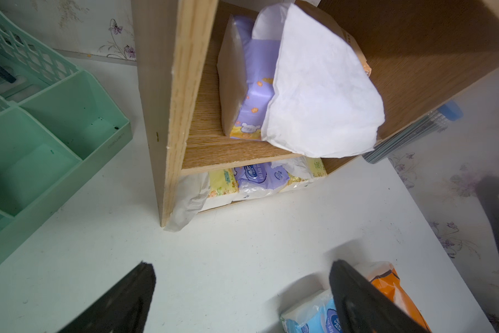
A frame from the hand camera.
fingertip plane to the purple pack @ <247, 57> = 0.091 meters
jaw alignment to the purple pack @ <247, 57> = right: 0.003 meters, then up: 0.092 meters
